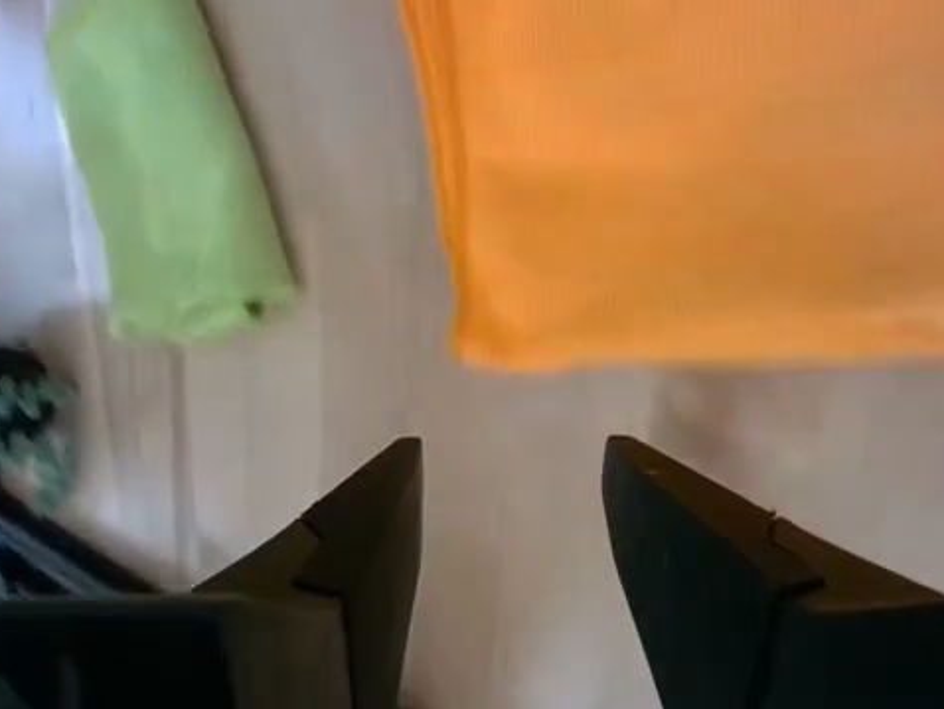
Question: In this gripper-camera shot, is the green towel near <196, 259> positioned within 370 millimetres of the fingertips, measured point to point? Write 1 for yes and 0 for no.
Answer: 1

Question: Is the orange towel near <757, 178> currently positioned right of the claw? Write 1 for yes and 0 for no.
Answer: 1

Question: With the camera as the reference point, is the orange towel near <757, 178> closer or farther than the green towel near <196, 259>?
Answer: closer

